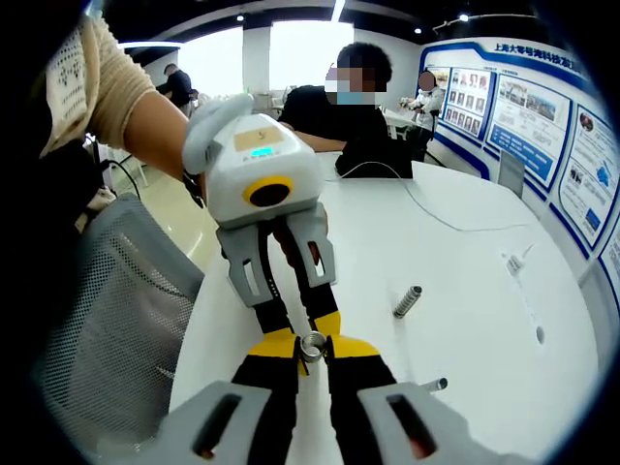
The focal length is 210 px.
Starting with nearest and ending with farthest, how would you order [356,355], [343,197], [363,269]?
[356,355] → [363,269] → [343,197]

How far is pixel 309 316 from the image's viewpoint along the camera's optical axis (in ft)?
0.48

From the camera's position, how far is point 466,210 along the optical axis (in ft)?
1.43

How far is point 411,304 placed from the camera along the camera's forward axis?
20.6 centimetres

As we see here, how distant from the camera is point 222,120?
0.309 feet

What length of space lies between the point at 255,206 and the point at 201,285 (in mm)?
211

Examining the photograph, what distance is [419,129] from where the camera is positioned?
6.232 feet

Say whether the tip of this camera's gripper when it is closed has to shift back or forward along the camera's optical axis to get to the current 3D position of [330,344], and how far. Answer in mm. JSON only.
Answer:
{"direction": "back", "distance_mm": 22}

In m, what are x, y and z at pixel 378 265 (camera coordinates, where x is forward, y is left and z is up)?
(0.292, -0.096, -0.039)

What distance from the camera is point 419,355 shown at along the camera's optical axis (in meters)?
0.19

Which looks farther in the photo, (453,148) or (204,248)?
(453,148)

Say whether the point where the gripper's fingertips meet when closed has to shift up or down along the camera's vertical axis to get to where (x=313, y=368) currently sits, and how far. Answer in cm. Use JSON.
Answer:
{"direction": "down", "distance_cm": 7.3}

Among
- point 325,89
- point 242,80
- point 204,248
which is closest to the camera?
point 325,89

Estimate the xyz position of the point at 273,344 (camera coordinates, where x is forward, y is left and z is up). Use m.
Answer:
(0.089, 0.019, -0.051)

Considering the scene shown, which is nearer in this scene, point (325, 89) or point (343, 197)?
point (343, 197)

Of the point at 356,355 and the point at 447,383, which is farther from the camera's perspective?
the point at 447,383

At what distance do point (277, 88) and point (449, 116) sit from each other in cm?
328.2

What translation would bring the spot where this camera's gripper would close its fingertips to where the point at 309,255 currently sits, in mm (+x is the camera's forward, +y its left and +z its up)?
(25, 7, 50)

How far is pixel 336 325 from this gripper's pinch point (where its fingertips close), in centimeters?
2.2

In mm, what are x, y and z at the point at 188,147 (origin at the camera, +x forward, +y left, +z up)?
(88, 68, 50)

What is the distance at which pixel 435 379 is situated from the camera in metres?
0.16

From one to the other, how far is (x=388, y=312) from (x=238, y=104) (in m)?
0.26

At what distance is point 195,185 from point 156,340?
21.9 centimetres

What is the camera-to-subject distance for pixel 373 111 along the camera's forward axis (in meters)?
0.66

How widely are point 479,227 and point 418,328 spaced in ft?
1.17

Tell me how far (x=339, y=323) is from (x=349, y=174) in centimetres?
42.5

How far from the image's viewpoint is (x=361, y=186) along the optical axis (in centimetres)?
47.0
